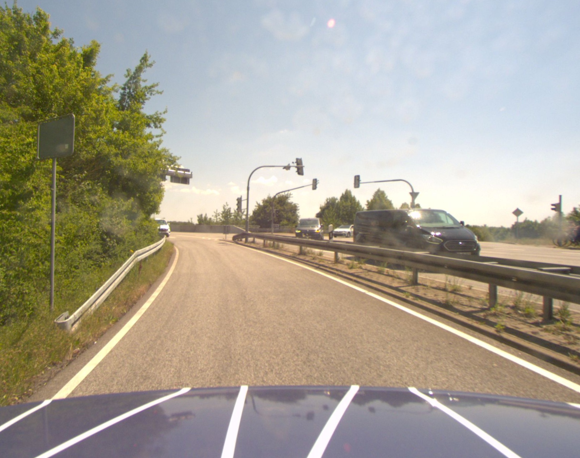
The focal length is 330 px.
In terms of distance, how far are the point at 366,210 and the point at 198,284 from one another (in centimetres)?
6477

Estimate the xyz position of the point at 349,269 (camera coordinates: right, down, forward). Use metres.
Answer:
(1.73, 1.23, 10.37)

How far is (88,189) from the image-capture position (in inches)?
384

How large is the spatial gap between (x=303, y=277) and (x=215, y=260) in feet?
17.9

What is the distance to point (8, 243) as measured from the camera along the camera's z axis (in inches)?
156

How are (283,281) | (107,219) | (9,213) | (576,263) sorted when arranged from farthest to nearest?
1. (576,263)
2. (107,219)
3. (283,281)
4. (9,213)

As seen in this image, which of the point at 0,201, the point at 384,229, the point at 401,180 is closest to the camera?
the point at 0,201

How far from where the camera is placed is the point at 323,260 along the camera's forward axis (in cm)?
1293

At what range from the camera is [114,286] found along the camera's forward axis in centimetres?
665

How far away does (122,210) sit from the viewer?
38.8 feet

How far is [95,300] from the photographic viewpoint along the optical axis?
5701mm

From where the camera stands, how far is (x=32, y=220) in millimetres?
4298

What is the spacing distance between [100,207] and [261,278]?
5900 mm

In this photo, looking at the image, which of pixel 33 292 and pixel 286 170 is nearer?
pixel 33 292

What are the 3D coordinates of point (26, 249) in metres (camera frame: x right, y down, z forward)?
(-4.19, 0.32, 4.66)

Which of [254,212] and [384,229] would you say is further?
[254,212]

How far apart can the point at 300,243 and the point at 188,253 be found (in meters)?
6.91

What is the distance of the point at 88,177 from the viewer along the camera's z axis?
1232cm

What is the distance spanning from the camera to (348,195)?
6129 cm

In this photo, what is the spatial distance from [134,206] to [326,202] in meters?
48.5

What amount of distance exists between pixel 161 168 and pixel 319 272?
26.9 ft

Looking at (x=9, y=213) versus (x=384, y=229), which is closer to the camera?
(x=9, y=213)

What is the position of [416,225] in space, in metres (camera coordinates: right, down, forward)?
(4.62, -0.15, 13.09)
